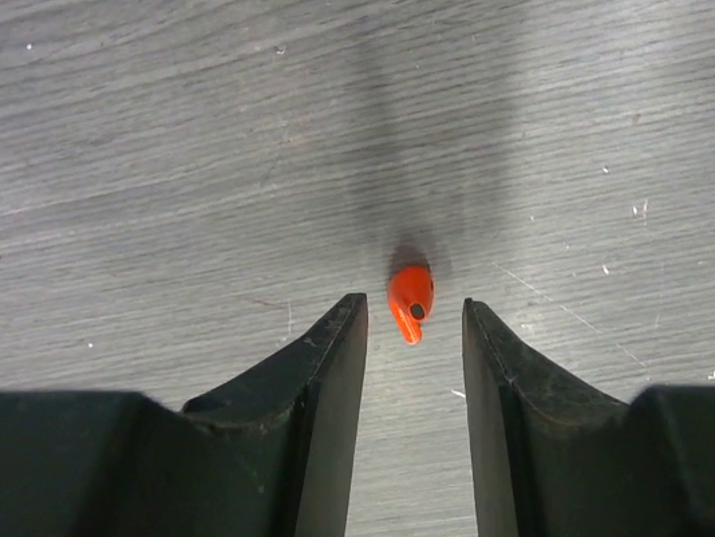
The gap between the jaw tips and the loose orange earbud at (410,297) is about 3mm.
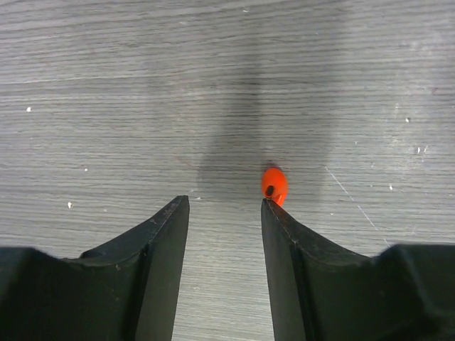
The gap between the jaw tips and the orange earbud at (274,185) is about 29mm.
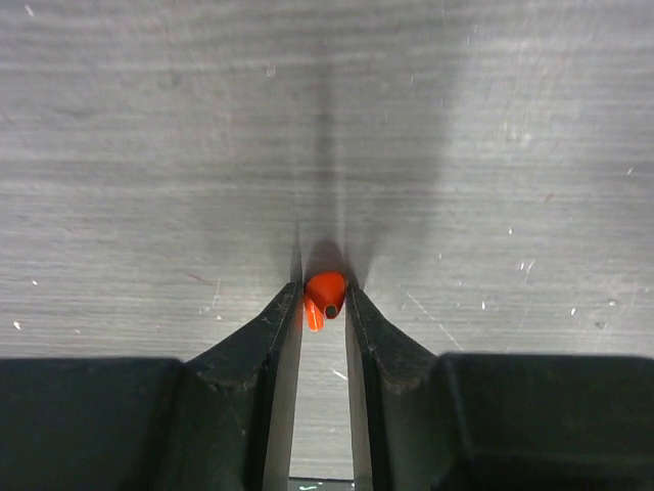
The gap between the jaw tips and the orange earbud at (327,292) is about 9mm.
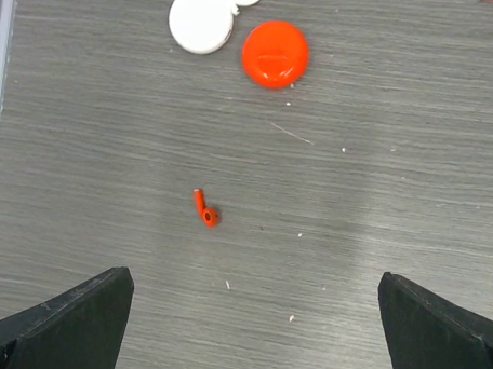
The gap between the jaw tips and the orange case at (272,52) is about 215mm.
